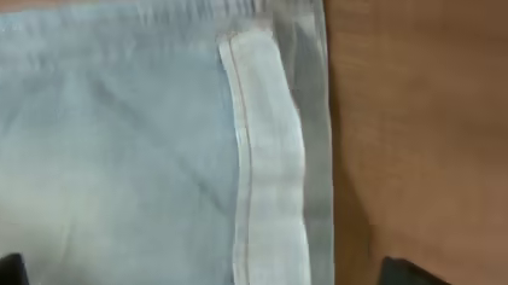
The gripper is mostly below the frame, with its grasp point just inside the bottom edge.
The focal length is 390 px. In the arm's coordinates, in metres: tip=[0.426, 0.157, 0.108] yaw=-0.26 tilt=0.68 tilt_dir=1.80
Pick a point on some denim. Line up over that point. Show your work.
Denim: at (92, 134)
Going straight down, the gripper lands at: (293, 232)
Gap right in the picture ~ -0.134 m
Gap up in the picture ~ 0.059 m
Picture right, in the arm's axes = (cos(yaw), sin(yaw)) = (cos(-0.26), sin(-0.26)) = (0.966, -0.257)
Picture up, in the arm's axes = (-sin(yaw), cos(yaw)) = (0.257, 0.966)
Move = gap right * picture right + gap up * picture up = -0.134 * (0.966, -0.257) + 0.059 * (0.257, 0.966) = (-0.114, 0.091) m
Target = tip + move = (0.426, 0.157) + (-0.114, 0.091) = (0.312, 0.248) m
Length of the move = sqrt((-0.114)**2 + 0.091**2) = 0.146 m
Lined up already (within 0.02 m)? 0.146 >= 0.02, so no
